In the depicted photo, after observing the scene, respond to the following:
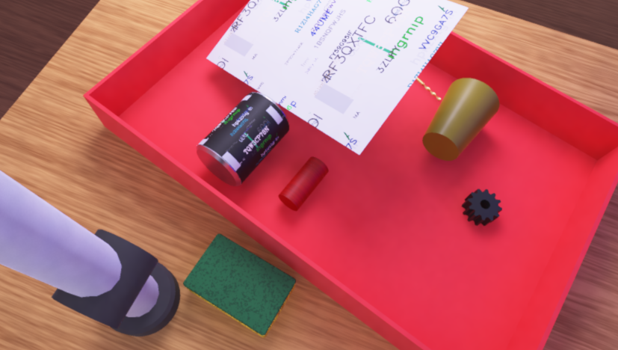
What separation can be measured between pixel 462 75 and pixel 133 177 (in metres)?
0.508

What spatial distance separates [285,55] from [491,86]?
12.46 inches

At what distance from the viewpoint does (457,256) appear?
1.831 ft

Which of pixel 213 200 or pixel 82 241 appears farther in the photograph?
pixel 213 200

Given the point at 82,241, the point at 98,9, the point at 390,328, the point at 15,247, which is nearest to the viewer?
the point at 15,247

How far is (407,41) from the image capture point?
511 millimetres

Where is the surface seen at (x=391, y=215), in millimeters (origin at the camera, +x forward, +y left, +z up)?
(576, -110, -54)

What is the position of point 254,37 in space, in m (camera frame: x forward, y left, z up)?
(0.611, 0.078, 0.195)

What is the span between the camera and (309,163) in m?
0.569

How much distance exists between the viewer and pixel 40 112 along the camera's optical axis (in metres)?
0.613

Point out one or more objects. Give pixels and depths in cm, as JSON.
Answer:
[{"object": "cylinder", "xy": [303, 183], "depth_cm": 55.4}, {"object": "can", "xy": [243, 138], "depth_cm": 53.1}, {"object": "gear", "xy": [481, 207], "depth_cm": 56.5}]

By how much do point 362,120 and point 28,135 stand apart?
1.514 ft

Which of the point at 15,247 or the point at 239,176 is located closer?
the point at 15,247

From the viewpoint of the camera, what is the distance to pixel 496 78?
0.634 meters

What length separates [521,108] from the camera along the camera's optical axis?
64.7 centimetres

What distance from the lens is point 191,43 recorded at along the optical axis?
659mm

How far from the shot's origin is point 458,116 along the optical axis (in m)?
0.569

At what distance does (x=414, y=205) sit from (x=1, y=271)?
524mm
